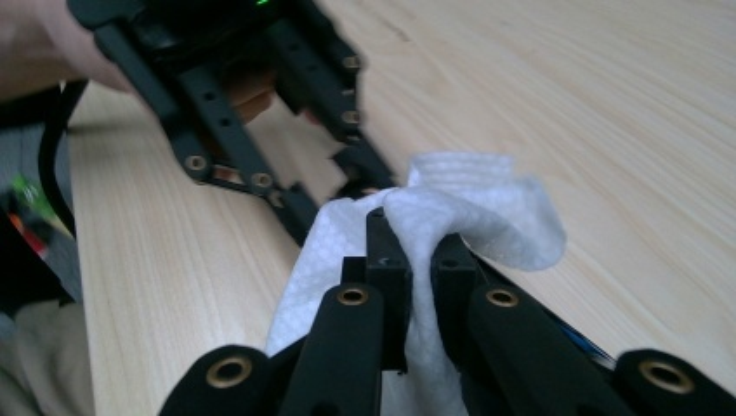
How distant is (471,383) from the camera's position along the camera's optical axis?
0.07m

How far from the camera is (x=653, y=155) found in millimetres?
221

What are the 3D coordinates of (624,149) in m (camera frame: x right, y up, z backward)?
(0.154, 0.035, -0.225)

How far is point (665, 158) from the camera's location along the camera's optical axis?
0.22 metres

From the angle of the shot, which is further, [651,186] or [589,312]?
[651,186]

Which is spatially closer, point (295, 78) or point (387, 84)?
point (295, 78)

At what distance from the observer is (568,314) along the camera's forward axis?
0.17 metres

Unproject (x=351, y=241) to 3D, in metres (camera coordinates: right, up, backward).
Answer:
(-0.004, -0.008, -0.094)

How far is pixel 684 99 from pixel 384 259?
0.916ft

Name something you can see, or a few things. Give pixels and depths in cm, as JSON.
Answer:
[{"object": "crumpled white wipe", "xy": [486, 203], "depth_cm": 9.5}]

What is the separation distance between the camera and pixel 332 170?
231 mm

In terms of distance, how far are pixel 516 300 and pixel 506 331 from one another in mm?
10

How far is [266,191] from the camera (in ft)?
0.44

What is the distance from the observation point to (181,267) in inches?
7.79

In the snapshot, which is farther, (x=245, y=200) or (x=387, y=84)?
(x=387, y=84)

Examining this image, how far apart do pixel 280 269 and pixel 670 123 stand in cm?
25.3

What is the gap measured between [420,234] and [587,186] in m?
0.17

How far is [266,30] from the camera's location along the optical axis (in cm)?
13.8
